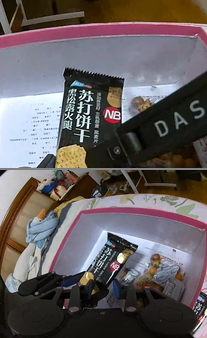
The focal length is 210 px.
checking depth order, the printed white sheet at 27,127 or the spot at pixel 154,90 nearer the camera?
The printed white sheet at 27,127
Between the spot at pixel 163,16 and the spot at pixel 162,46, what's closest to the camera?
The spot at pixel 162,46
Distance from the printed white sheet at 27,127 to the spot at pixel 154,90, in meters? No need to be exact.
0.18 m
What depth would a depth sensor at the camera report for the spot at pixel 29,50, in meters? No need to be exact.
0.23 m
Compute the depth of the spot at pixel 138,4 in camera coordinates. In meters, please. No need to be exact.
1.37 m
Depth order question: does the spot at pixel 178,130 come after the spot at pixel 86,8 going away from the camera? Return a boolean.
False
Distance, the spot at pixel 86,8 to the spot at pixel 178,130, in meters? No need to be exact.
1.37 m
